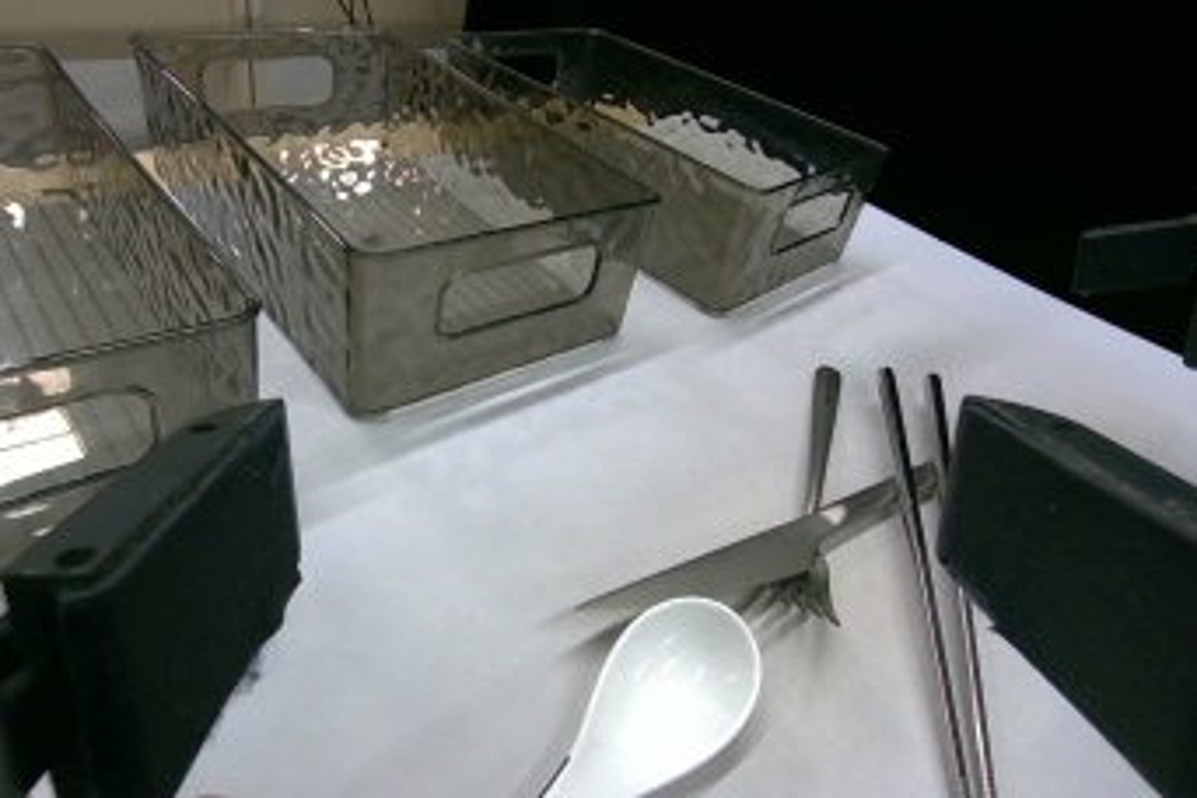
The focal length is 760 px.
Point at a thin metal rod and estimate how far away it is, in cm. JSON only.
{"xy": [887, 372], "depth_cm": 40.2}
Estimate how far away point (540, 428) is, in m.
0.324
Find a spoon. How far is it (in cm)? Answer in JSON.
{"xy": [677, 691], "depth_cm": 23.6}
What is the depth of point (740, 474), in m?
0.325
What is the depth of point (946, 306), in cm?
48.9
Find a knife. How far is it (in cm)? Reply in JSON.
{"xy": [775, 554], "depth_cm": 28.6}
